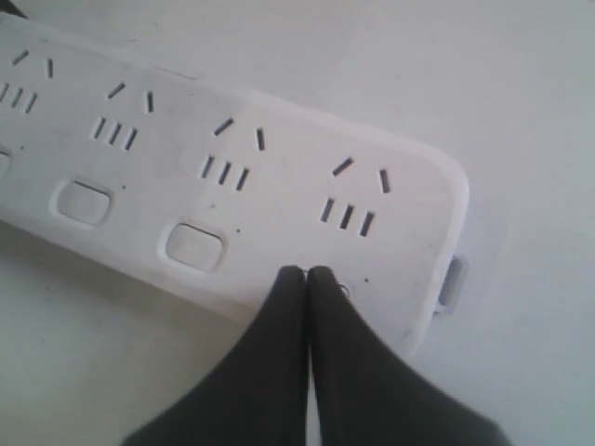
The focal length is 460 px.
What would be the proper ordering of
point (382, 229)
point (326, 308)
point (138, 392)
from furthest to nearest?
point (138, 392), point (382, 229), point (326, 308)

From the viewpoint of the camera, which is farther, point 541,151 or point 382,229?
point 541,151

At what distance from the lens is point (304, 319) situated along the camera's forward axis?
0.329ft

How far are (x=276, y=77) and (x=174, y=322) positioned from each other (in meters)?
0.104

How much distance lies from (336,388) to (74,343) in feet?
0.441

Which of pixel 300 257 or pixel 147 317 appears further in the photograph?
pixel 147 317

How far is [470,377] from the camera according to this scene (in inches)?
5.84

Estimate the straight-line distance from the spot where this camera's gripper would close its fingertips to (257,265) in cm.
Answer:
2.1

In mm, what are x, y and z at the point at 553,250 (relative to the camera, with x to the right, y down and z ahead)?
(86, 16, 155)

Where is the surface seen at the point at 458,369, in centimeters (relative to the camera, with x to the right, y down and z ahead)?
(5.3, 5.4, 15.0)

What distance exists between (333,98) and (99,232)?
0.099 meters

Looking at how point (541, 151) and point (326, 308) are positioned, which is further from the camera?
point (541, 151)

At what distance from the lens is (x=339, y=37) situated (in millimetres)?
188

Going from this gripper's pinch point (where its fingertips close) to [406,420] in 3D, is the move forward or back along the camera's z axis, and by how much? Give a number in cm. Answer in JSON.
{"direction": "back", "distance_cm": 5.8}

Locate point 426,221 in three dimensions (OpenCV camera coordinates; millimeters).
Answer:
(37, 5, 129)

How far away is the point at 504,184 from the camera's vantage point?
0.163m

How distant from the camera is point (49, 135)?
0.494ft

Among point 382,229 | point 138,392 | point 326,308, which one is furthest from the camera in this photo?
point 138,392

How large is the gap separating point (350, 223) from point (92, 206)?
0.080m

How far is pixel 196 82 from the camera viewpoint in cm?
14.8

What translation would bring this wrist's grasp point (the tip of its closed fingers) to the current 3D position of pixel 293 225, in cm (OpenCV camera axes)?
(0.0, -2.5, 1.3)

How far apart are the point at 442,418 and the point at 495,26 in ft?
0.529

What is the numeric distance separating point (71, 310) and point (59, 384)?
2.6cm

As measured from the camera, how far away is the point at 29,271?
182 mm

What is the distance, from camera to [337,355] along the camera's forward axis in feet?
0.270

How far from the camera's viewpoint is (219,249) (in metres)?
0.134

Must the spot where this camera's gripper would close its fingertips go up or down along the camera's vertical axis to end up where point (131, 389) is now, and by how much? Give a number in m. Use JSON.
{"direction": "down", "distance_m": 0.034}
